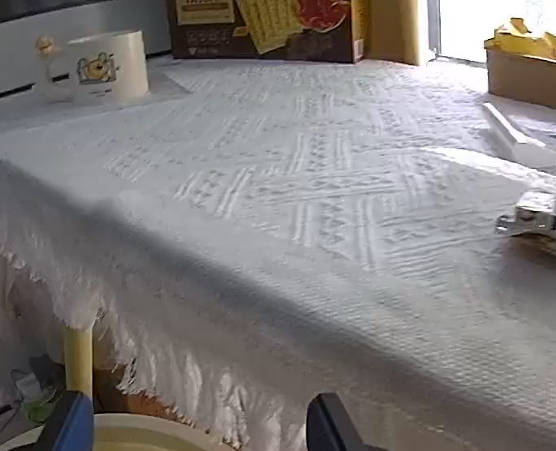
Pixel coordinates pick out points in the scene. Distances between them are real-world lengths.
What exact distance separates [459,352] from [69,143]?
383 mm

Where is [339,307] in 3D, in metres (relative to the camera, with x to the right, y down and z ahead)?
(0.025, 0.032, 0.194)

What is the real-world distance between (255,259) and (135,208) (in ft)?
0.321

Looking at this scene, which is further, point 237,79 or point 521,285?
point 237,79

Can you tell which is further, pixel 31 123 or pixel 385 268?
pixel 31 123

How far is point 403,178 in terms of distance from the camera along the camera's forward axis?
31.5cm

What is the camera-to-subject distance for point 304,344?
193 millimetres

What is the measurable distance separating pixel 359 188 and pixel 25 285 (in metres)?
0.628

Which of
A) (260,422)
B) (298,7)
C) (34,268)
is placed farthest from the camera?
(298,7)

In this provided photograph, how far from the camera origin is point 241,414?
0.250 m

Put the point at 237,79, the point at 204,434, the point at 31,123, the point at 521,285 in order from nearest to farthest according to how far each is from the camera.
the point at 521,285, the point at 204,434, the point at 31,123, the point at 237,79

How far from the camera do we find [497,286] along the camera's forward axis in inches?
7.89

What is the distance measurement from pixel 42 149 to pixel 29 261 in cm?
10.5

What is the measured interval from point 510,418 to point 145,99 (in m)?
0.520

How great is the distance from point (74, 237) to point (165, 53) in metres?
0.744

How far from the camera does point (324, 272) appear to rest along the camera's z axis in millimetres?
218

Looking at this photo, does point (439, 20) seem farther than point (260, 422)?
Yes

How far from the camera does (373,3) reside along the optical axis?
0.771 m

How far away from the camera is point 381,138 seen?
0.393 m

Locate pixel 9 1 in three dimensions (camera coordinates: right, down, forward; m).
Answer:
(-0.432, -0.394, 0.691)

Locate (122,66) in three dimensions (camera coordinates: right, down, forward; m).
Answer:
(-0.179, -0.194, 0.554)

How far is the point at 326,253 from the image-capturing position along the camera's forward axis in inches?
9.12

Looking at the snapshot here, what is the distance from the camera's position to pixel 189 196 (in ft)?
0.985
